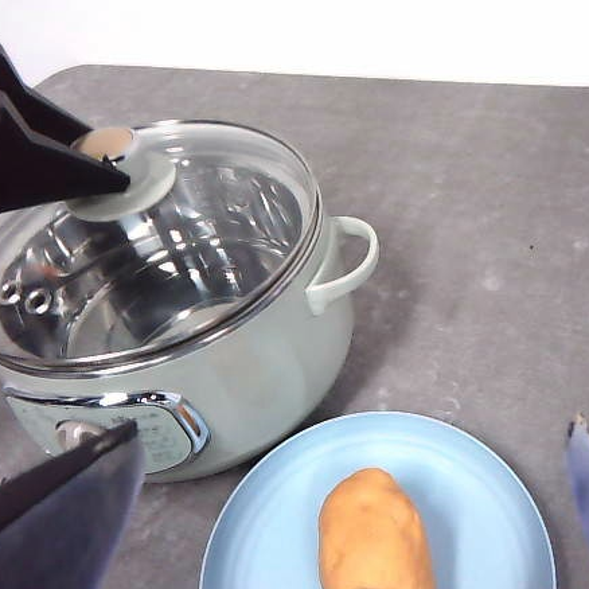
1. how to center the jaws on the oval orange-brown potato? left or right, up or down, how much
Answer in m. Round it. Format: JSON Positive means right and down.
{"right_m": 0.01, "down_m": 0.15}
2. How far away along the pointing direction is the oval orange-brown potato from the gripper fingertips? Answer in m. Round it. Format: JSON
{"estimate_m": 0.14}
